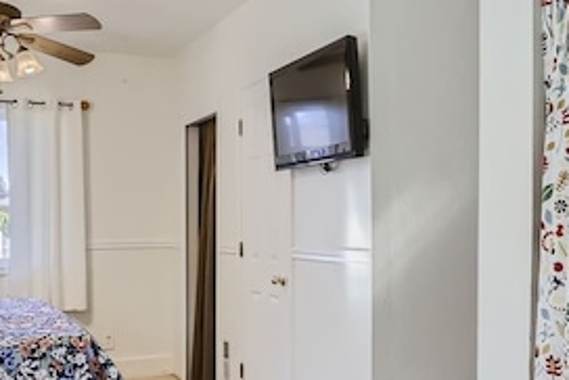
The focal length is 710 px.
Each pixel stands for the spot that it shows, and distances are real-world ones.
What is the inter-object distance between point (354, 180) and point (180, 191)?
2467mm

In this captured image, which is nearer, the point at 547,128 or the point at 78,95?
the point at 547,128

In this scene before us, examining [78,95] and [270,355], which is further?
[78,95]

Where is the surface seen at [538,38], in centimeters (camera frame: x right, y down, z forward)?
(67, -40, 188)

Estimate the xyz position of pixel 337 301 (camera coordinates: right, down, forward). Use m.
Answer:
(0.24, 0.51, 3.22)

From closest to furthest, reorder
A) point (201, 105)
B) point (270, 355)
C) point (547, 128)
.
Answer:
point (547, 128) → point (270, 355) → point (201, 105)

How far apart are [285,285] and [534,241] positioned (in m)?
1.96

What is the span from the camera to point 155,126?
17.7ft

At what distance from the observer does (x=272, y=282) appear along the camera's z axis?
382 centimetres

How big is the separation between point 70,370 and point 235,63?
2.17 metres

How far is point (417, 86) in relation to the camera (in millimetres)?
3081

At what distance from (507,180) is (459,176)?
1227 mm

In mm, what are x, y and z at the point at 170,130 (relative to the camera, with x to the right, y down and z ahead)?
(-886, -461, 5430)

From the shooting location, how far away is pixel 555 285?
173 centimetres

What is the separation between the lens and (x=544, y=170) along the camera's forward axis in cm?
181

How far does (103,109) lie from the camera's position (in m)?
5.22

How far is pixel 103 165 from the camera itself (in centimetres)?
523

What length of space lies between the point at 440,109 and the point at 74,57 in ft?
6.02

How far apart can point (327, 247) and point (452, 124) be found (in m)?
0.80

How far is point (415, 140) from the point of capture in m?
3.08

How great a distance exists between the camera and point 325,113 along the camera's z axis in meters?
3.18

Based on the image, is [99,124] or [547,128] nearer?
[547,128]

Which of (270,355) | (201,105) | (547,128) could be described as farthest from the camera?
(201,105)
